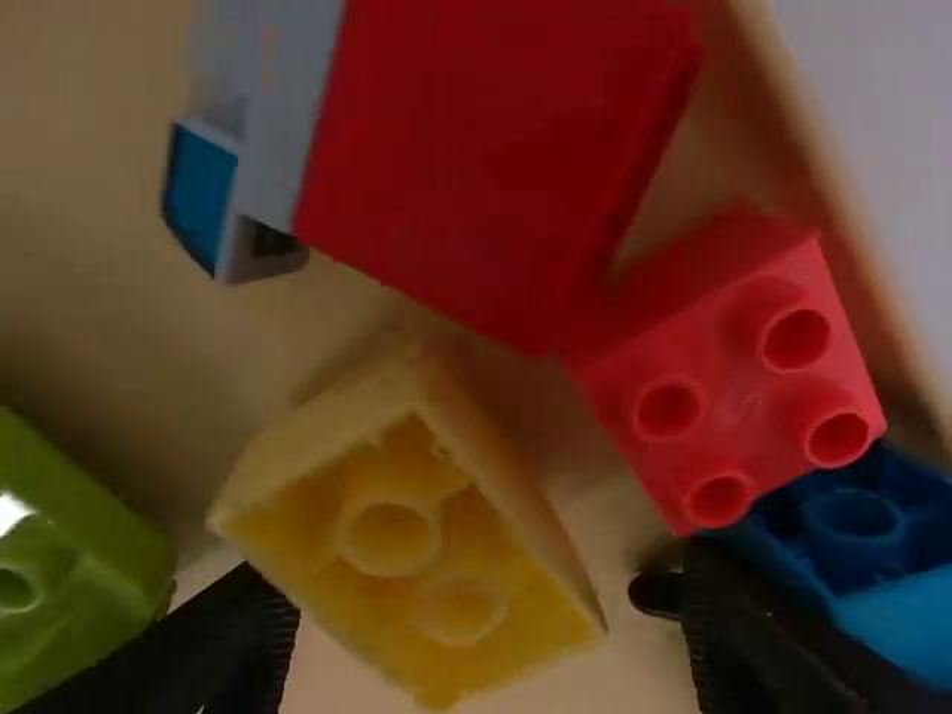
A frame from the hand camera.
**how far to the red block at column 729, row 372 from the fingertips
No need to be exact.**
5 centimeters

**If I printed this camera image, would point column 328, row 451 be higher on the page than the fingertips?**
yes

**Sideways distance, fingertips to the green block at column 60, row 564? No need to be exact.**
left: 6 centimeters

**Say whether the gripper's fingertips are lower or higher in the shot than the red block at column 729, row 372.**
lower

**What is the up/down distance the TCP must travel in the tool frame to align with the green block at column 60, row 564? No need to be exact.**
up: 1 centimeter

